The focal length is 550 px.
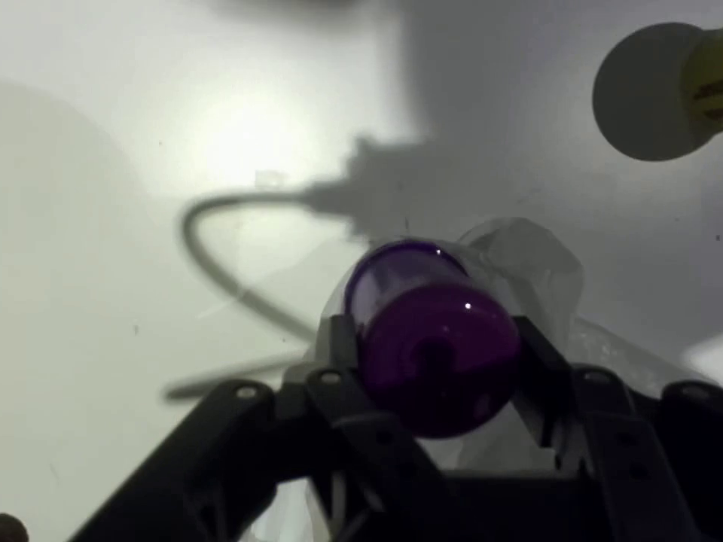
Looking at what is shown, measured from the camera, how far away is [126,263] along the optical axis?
238mm

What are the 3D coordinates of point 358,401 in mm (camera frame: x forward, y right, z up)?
(114, -1, -27)

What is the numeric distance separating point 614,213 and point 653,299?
0.042m

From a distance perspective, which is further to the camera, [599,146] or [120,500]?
[599,146]

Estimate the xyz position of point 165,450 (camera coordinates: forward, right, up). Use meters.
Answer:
(0.097, -0.035, -0.032)

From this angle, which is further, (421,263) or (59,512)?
(59,512)

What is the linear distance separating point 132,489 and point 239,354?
16.0 centimetres

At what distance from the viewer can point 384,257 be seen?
18.3 cm

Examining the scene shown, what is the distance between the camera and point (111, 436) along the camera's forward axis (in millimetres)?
253

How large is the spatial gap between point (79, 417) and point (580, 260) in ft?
0.775

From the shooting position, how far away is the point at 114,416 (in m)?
0.251

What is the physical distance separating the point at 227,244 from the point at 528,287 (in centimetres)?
13.1

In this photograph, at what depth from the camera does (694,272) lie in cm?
24.3

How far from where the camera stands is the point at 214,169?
231 mm

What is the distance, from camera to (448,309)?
142 millimetres

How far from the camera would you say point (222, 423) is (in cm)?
10.5

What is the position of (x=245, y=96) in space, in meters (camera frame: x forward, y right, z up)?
(0.226, -0.048, 0.072)

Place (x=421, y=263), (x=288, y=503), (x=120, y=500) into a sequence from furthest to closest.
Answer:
(x=288, y=503)
(x=421, y=263)
(x=120, y=500)

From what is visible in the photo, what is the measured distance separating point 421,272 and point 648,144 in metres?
0.134

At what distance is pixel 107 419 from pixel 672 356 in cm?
25.6

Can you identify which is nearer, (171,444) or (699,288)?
(171,444)

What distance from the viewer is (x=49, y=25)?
219mm

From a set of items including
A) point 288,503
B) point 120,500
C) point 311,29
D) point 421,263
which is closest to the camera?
point 120,500
